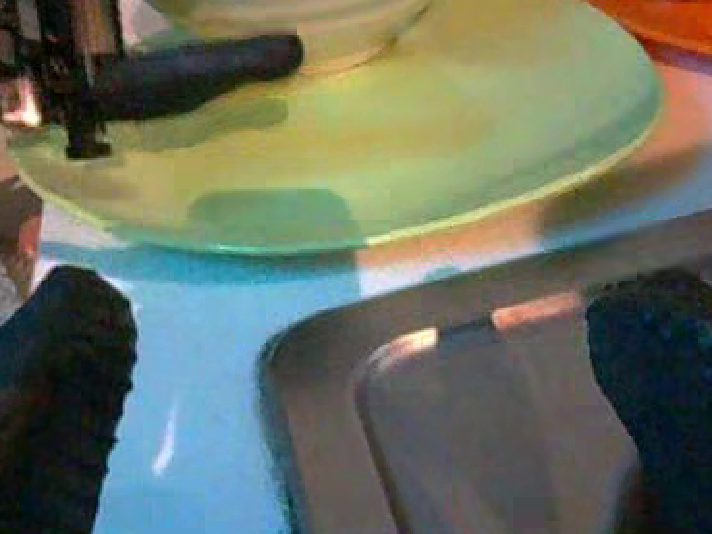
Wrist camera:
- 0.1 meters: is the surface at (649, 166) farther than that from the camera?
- yes
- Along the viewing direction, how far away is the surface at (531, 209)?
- 0.235 meters
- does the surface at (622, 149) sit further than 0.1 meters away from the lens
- yes
